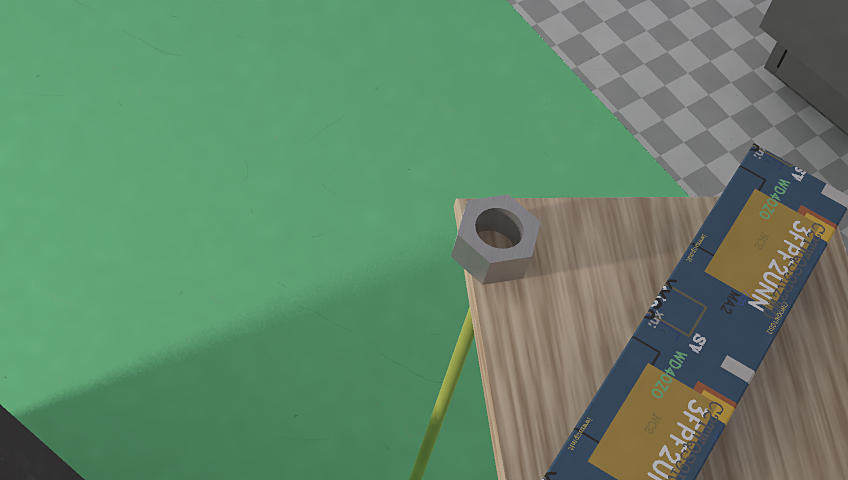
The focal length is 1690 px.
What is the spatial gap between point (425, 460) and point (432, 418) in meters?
0.043

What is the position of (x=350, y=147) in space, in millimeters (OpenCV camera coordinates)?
(-47, -60, 1093)

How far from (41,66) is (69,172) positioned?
8.6cm

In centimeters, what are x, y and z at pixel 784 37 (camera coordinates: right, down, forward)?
(38.4, -21.6, 180.2)

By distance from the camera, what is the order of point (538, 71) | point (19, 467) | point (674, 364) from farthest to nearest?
point (538, 71), point (19, 467), point (674, 364)

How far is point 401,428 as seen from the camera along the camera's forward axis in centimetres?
98.4

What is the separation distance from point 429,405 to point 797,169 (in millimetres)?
342

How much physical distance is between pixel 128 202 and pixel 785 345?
1.544 ft

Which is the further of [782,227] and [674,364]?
[782,227]

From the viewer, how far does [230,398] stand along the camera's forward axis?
38.43 inches

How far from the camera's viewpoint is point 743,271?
26.88 inches

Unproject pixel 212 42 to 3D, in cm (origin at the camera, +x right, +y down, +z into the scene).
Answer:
(-14.0, -13.1, 112.3)

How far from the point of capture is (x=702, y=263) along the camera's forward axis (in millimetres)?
682

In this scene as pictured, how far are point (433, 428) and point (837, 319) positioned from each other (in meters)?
0.226

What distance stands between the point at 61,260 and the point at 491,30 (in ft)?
1.134

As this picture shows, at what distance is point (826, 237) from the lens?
2.296 feet

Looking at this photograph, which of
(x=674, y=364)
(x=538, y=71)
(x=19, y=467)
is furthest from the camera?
(x=538, y=71)

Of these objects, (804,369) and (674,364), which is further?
(804,369)

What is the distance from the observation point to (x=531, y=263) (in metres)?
0.719

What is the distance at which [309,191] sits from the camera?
3.504 feet

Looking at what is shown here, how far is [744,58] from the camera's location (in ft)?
6.722

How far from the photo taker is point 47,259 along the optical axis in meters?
1.008
